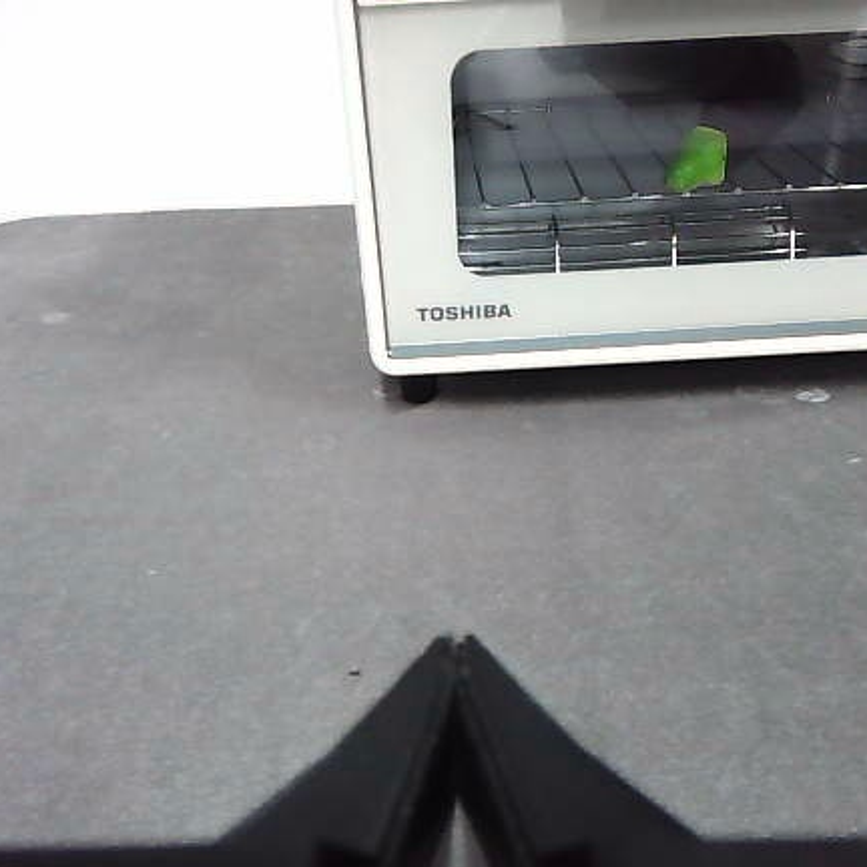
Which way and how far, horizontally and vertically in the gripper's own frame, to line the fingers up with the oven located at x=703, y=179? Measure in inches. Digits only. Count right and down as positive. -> 4.0, -2.2
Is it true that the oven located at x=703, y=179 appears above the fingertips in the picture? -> yes
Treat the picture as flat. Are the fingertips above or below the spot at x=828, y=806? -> above
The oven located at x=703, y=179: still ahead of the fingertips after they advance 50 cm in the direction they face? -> no
